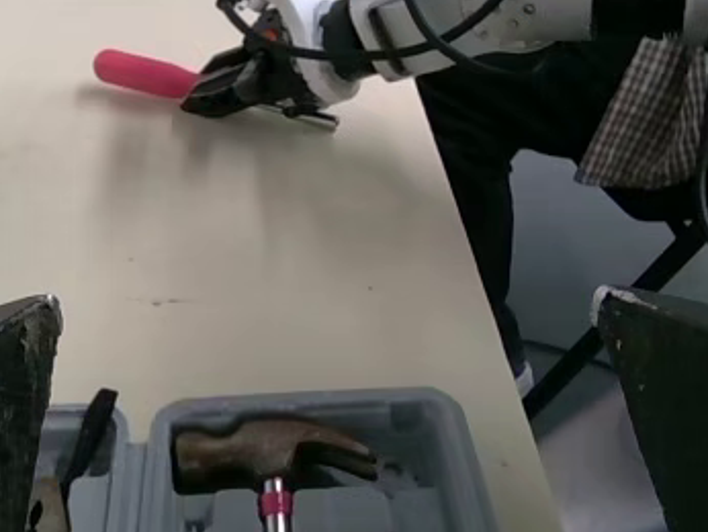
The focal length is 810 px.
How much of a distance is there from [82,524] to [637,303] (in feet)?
0.73

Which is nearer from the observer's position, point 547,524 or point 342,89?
point 547,524

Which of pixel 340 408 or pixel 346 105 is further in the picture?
pixel 346 105

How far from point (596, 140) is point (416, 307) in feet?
1.84

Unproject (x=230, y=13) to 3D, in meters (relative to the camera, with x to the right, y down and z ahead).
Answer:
(-0.071, -0.145, 0.454)

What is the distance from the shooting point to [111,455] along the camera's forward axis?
11.35 inches

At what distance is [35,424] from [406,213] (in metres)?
0.35

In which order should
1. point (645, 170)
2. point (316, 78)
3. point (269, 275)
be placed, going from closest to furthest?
point (269, 275)
point (316, 78)
point (645, 170)

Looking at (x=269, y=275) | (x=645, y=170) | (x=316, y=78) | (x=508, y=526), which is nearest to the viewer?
(x=508, y=526)

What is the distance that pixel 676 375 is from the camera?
0.09 m

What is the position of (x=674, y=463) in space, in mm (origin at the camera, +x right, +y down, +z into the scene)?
(34, 21, 92)

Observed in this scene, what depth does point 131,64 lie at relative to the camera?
1.633 feet

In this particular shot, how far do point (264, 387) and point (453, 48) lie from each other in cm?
19.5

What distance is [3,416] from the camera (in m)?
0.08

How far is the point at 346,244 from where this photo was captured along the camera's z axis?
0.41 meters

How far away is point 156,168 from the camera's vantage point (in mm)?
451

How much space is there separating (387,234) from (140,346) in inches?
5.57

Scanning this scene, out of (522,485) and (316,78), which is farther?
(316,78)

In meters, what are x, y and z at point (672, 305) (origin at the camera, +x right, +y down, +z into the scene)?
(0.036, 0.005, 0.095)

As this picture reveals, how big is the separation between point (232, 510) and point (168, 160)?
9.54 inches

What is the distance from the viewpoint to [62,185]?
1.438 ft

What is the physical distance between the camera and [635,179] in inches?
34.33

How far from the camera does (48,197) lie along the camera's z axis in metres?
0.43
